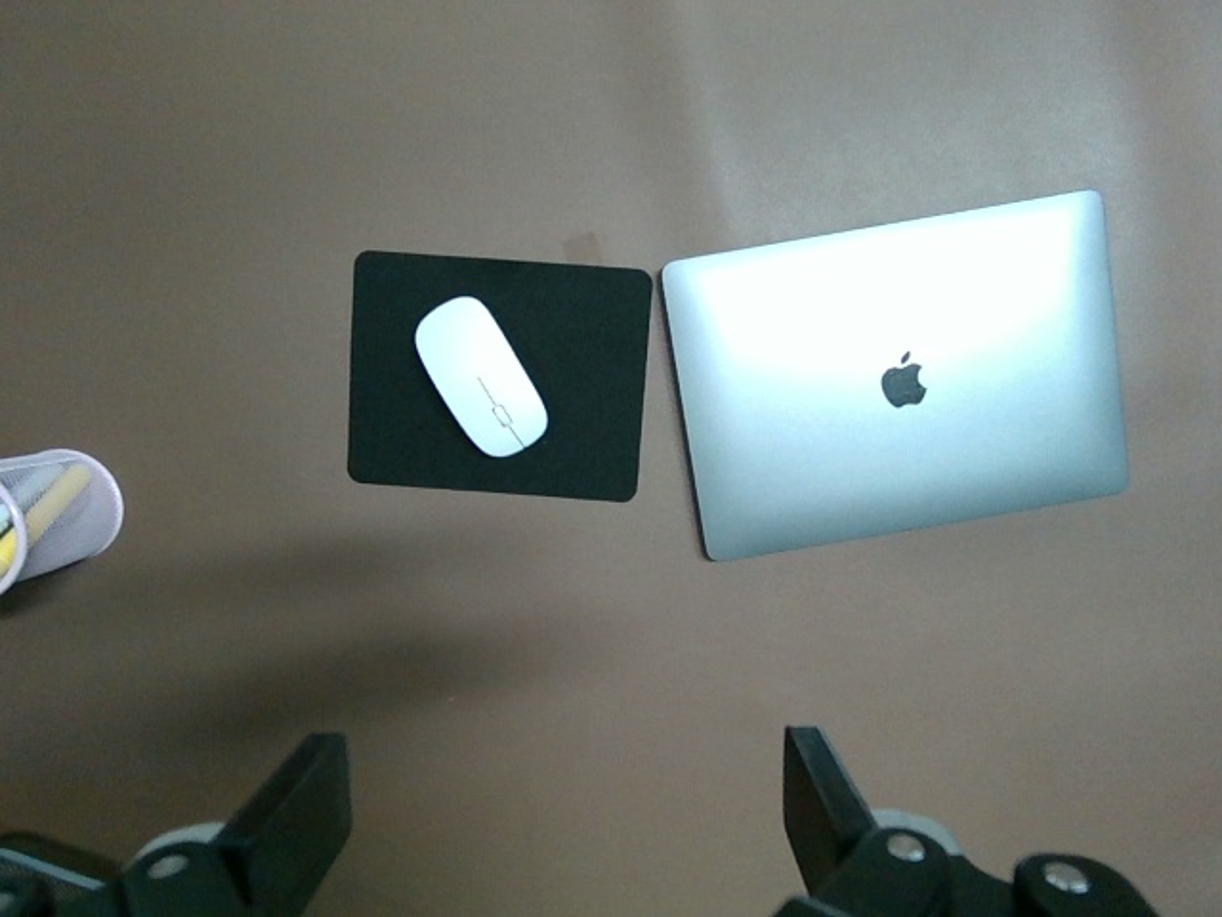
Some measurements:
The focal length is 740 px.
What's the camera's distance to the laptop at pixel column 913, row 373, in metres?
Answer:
About 0.509 m from the camera.
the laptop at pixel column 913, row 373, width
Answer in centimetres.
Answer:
Around 20.7 cm across.
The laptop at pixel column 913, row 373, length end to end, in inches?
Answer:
Roughly 11.9 in at its longest.
